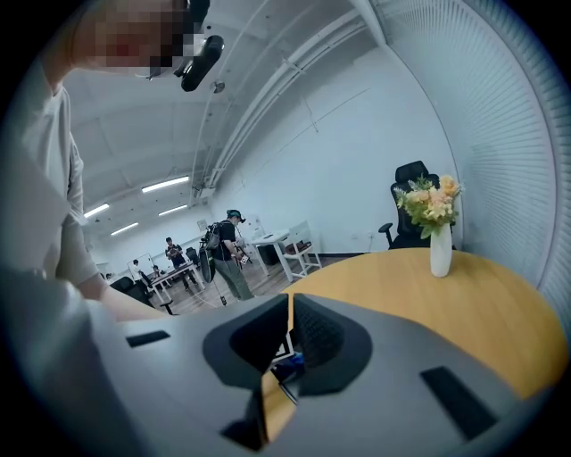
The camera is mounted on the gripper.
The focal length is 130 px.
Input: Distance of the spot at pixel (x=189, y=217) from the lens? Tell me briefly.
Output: The spot at pixel (x=189, y=217) has a depth from the camera of 5.19 m.
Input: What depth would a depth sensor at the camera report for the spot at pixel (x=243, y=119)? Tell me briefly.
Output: The z-distance from the camera to the spot at pixel (x=243, y=119) is 1.78 m.
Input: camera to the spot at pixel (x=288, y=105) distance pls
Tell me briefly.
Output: In camera coordinates, the spot at pixel (x=288, y=105) has a depth of 1.82 m.
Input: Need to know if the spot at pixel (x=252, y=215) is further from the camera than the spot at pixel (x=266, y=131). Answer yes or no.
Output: Yes
